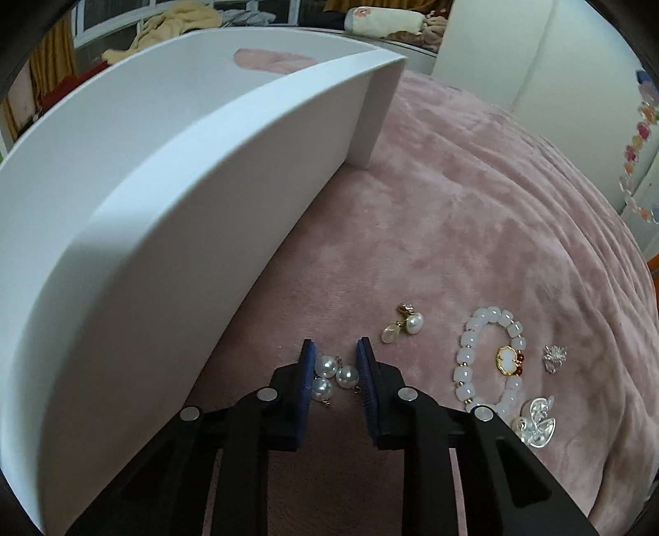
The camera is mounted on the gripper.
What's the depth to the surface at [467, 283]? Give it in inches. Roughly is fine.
6 inches
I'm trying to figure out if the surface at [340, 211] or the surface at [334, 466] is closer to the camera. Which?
The surface at [334, 466]
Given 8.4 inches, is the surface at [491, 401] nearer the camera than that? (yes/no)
Yes
